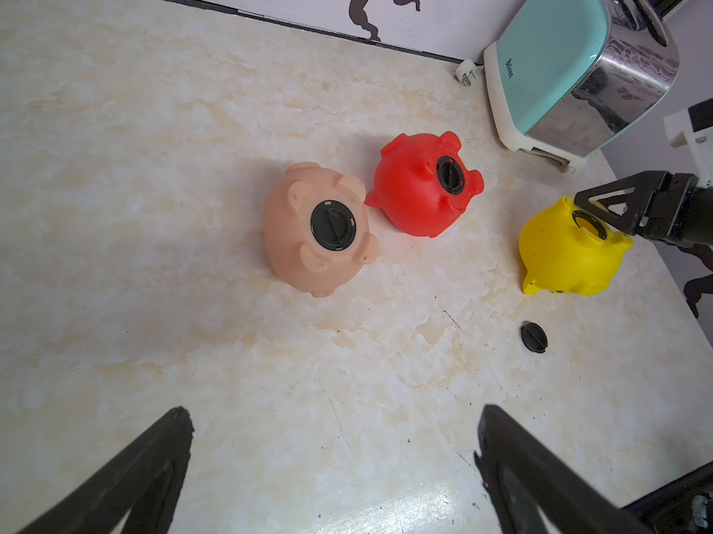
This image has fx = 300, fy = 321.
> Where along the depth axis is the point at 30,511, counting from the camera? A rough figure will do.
20 cm from the camera.
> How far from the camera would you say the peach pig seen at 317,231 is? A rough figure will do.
Close to 26 cm.
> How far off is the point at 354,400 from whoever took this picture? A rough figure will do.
That's 31 cm.
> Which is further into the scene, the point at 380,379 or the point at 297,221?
The point at 380,379 is the more distant one.
